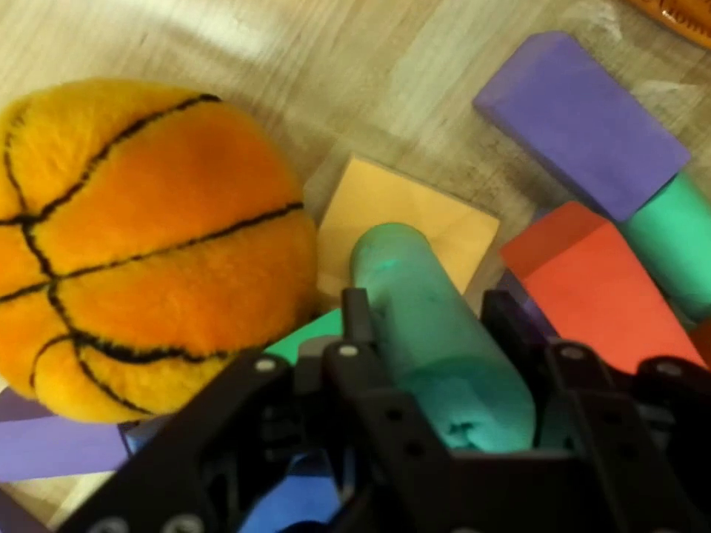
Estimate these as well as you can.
the spot at pixel (285, 269) depth estimate ... 8 in
the spot at pixel (88, 240) distance from lens ... 6 in
viewer distance to the spot at pixel (20, 459) ... 11 in
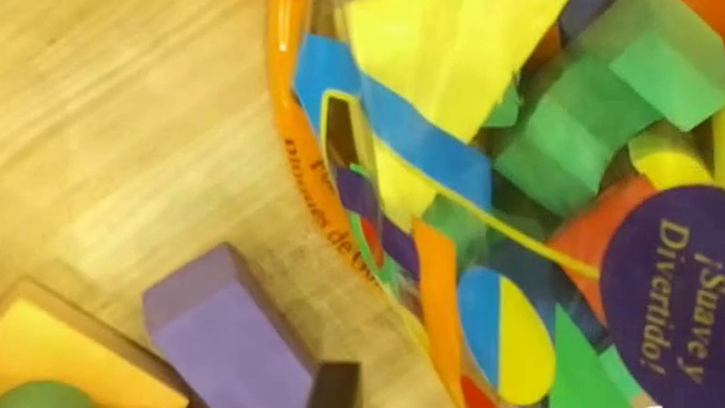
the spot at pixel (425, 140) depth estimate ... 10 in
the spot at pixel (5, 367) distance from lens ... 13 in
viewer distance to the spot at pixel (288, 91) ... 13 in
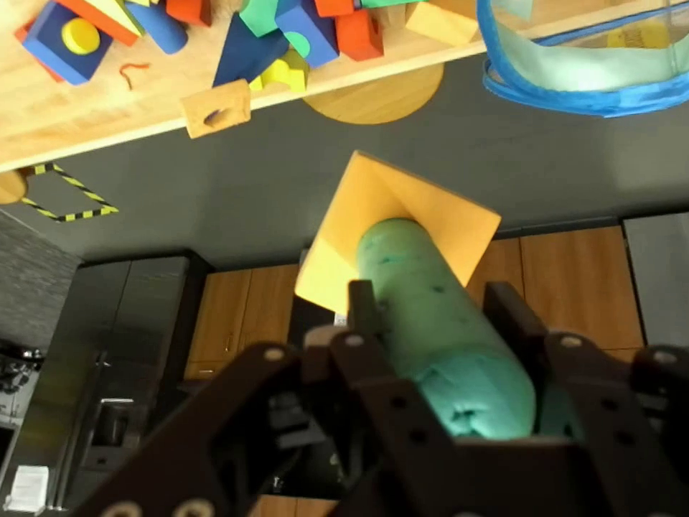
the spot at pixel (277, 320) depth estimate ... 108 in
the spot at pixel (77, 202) distance from lens ... 105 in
viewer distance to the spot at pixel (51, 351) ... 115 in
